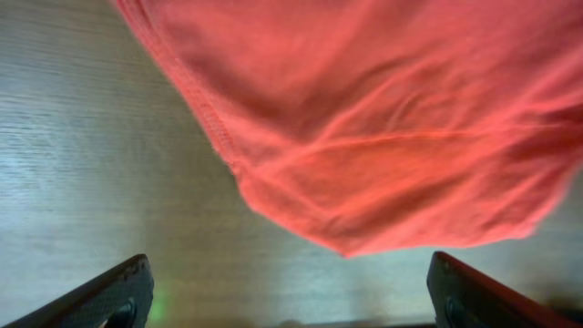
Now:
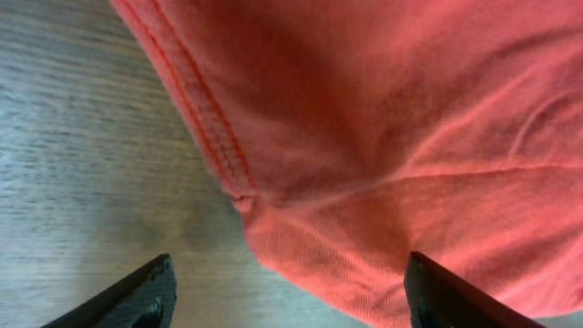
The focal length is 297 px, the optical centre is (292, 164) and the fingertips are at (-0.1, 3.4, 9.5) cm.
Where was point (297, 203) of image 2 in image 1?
[265, 165]
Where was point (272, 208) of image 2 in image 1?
[251, 168]
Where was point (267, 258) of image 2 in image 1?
[254, 202]
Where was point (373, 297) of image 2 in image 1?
[322, 225]
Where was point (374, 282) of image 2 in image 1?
[321, 215]
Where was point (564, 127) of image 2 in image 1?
[425, 111]
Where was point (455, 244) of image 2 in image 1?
[370, 188]
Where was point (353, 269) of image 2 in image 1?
[307, 207]
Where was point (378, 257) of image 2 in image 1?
[320, 198]
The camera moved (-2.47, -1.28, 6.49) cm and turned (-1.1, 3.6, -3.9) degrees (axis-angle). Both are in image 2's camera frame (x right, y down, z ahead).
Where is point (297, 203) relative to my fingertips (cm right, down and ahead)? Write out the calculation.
Same point in image 1: (265, 165)
Lens distortion: small
With the camera's turn undone = (265, 165) rotated by (1.1, -3.6, 3.9) degrees = (246, 157)
Disparity in x = 246 - 297 = -51 px
Pixels from centre = 246 - 292 = -46 px
Depth = (focal length * move right - pixels from centre * move ahead) / disparity = (297 * (-2.47) - (-46) * 6.49) / (-51) = (-733.59 - (-298.54)) / (-51) = -435.05 / (-51) = 8.5 cm
Right of the camera = (x - centre x) * depth / focal length = (297 - 292) * 8.5 / 297 = 0.1 cm
Down from the camera = (y - centre y) * depth / focal length = (203 - 164) * 8.5 / 297 = 1.1 cm
Offset = (right, down, depth) - fingertips = (0.1, 1.1, 8.5) - (-0.1, 3.4, 9.5) = (0.2, -2.3, -1.0) cm
Between the fingers? no
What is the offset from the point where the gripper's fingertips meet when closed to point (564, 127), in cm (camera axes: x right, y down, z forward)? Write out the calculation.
Same point in image 1: (425, 111)
Lens distortion: small
With the camera's turn undone = (425, 111) rotated by (1.1, -3.6, 3.9) degrees = (407, 115)
Disparity in x = 407 - 564 = -157 px
Pixels from centre = 407 - 292 = 115 px
Depth = (focal length * move right - pixels from centre * move ahead) / disparity = (297 * (-2.47) - 115 * 6.49) / (-157) = (-733.59 - 746.35) / (-157) = -1479.94 / (-157) = 9.4 cm
Right of the camera ≈ 8.8 cm
Down from the camera ≈ -1.2 cm
Offset = (right, down, depth) - fingertips = (8.8, -1.2, 9.4) - (-0.1, 3.4, 9.5) = (8.9, -4.6, -0.1) cm
Between the fingers? no
